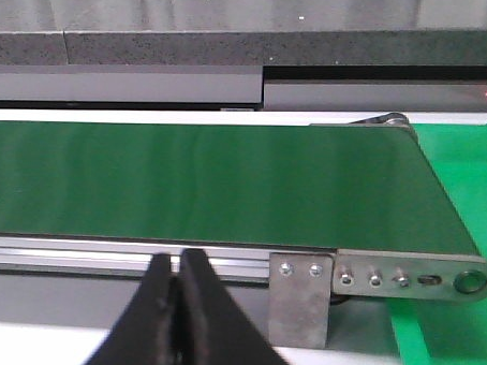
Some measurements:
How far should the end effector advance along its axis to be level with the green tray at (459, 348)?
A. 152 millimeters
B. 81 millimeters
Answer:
A
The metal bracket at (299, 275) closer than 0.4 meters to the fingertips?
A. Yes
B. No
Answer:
A
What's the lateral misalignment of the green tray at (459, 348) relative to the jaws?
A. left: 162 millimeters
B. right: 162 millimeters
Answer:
B
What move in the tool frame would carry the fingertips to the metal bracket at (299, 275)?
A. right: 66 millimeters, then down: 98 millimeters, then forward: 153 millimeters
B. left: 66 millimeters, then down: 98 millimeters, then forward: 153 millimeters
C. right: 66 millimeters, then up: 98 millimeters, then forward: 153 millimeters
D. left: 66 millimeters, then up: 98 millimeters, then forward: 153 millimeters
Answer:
A
